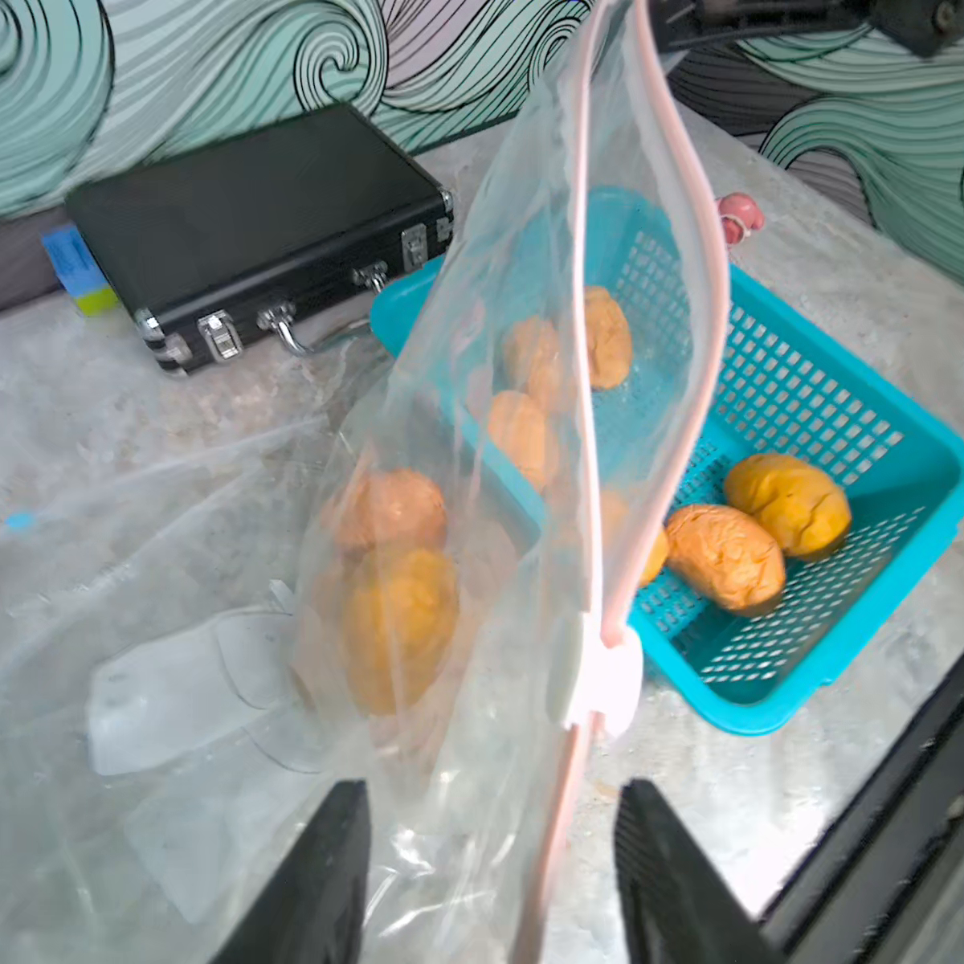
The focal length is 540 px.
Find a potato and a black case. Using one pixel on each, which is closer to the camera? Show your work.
Potato: pixel (728, 560), depth ≈ 35.7 cm
Black case: pixel (235, 235), depth ≈ 46.8 cm
Comparison: 35.7 < 46.8
Closer to the camera: potato
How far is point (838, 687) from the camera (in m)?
0.376
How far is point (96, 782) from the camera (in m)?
0.328
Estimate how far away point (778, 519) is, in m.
0.377
